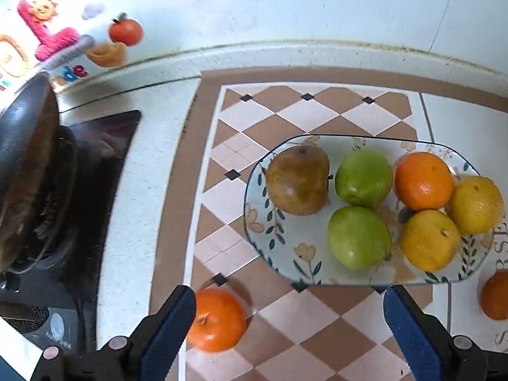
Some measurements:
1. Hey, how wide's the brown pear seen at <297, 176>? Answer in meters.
About 0.055 meters
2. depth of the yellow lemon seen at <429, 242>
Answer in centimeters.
About 20.7 centimeters
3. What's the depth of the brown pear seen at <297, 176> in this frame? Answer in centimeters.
About 22.1 centimeters
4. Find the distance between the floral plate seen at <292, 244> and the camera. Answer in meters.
About 0.263 meters
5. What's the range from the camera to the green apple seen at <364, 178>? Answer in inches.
About 9.1 inches
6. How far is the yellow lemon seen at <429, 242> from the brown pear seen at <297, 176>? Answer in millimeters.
About 129 millimeters
